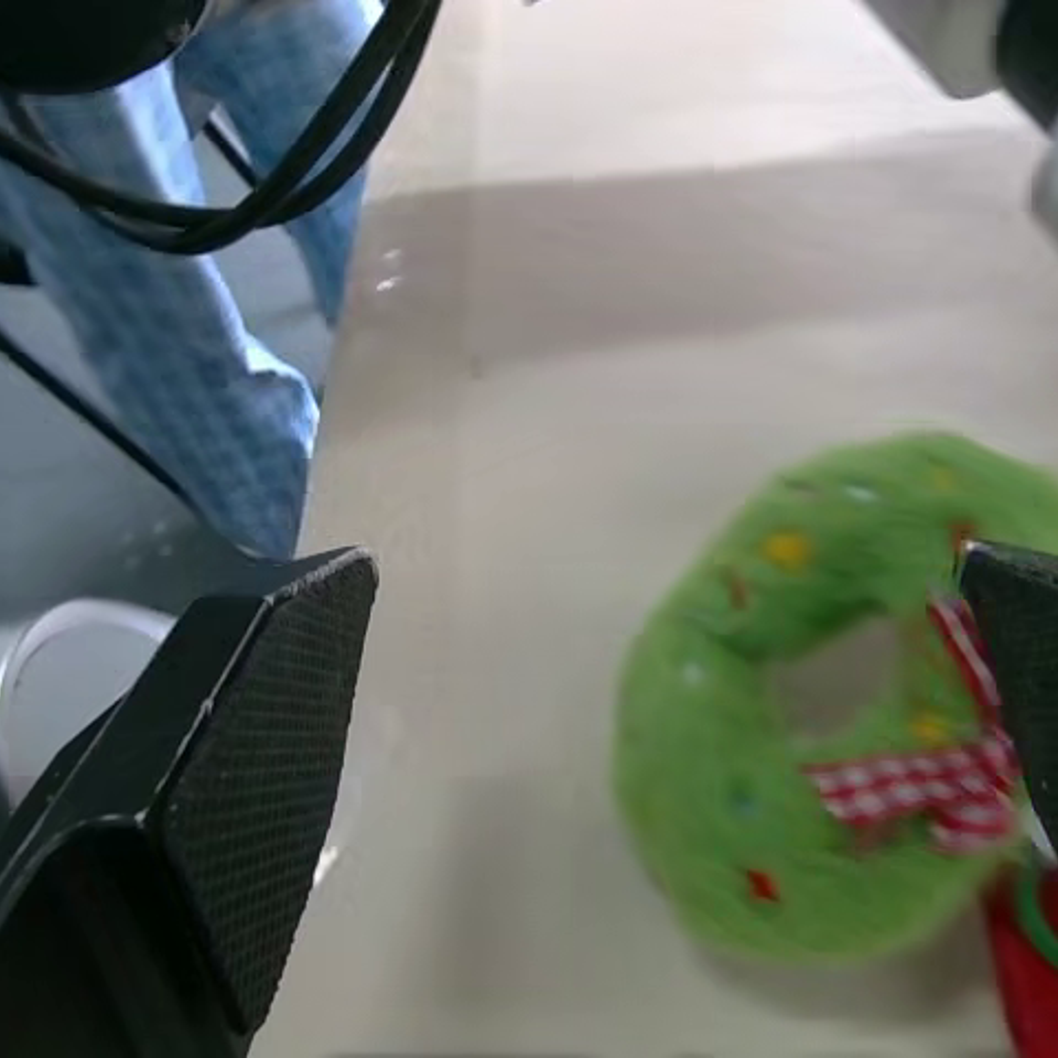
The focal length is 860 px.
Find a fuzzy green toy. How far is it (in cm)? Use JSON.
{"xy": [849, 538], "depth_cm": 12.6}
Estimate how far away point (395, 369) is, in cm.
19.0
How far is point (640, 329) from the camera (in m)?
0.194
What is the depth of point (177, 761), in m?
0.059
